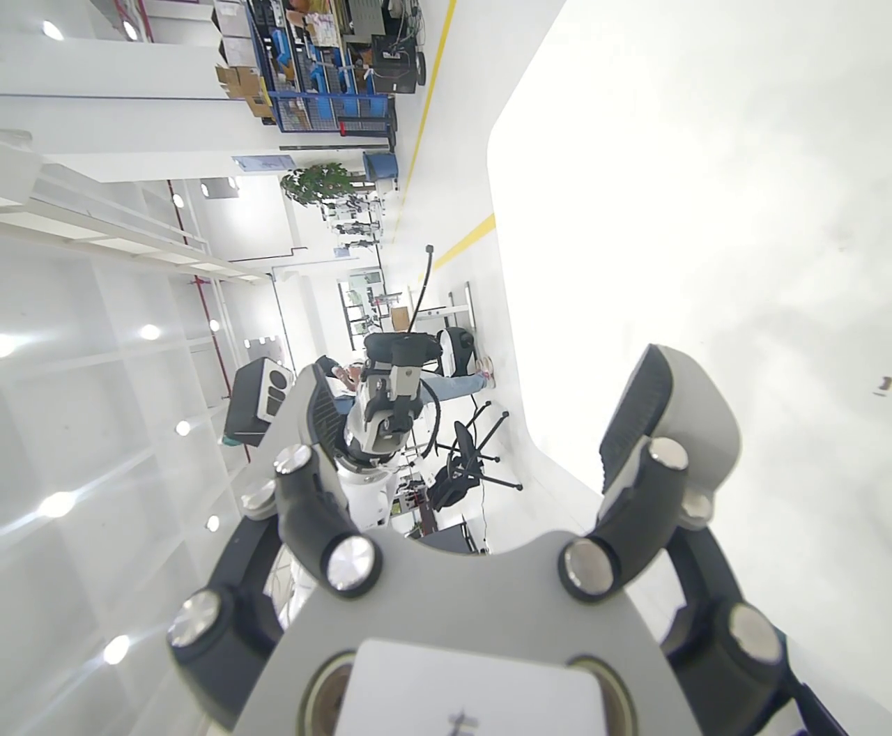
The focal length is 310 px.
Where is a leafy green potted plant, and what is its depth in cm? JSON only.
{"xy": [320, 182], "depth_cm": 511.5}
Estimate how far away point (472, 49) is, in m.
2.04
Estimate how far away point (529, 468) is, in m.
2.47
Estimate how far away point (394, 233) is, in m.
6.08
